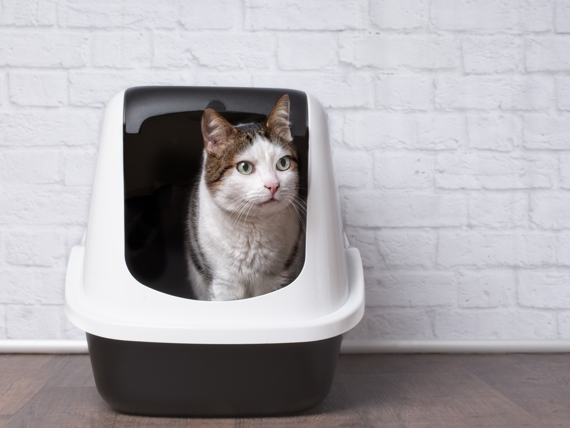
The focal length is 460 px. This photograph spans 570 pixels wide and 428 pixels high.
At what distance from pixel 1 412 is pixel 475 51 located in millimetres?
1318

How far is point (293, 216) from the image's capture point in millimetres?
833

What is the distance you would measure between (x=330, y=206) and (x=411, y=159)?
1.69 ft

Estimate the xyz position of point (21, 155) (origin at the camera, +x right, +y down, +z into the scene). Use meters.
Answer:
(-0.67, -0.15, 1.17)

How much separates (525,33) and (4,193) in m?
1.41

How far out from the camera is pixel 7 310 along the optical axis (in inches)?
46.8

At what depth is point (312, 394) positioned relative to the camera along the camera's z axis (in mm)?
769

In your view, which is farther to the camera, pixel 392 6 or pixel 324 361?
pixel 392 6

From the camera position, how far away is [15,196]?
117 centimetres

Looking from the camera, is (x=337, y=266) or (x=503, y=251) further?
(x=503, y=251)

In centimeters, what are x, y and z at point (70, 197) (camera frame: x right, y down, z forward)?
(-55, -4, 118)

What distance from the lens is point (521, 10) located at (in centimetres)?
121

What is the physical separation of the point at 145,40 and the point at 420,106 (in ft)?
2.38

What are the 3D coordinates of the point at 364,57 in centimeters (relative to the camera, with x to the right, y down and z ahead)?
(20, -40, 120)

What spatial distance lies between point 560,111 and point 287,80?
28.5 inches

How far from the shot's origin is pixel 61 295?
3.91 feet

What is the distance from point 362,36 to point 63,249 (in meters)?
0.95

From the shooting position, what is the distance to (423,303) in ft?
4.06

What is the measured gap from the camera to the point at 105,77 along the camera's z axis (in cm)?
117

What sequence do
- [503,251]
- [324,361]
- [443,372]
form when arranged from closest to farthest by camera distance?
[324,361] < [443,372] < [503,251]

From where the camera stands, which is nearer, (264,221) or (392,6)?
(264,221)

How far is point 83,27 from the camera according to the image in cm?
116

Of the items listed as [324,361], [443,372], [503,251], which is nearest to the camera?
[324,361]
